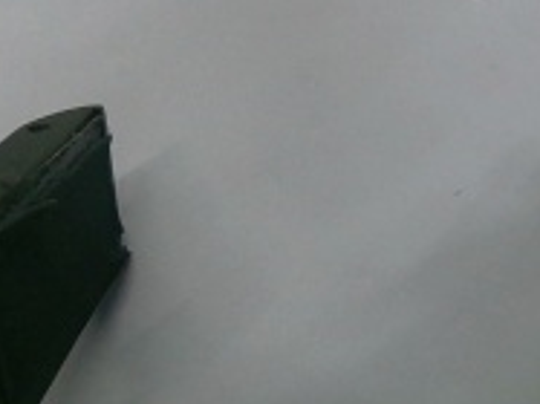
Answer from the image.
1. distance from camera to point (405,327)?
The depth is 97 mm.
2. How far into the scene is point (47,38), counting from the camera?
119 mm or so.
3. Point (304,315) is how far from the camera?
99 mm from the camera.
4. dist point (362,278) to point (252,217)?
Looks like 21 mm.
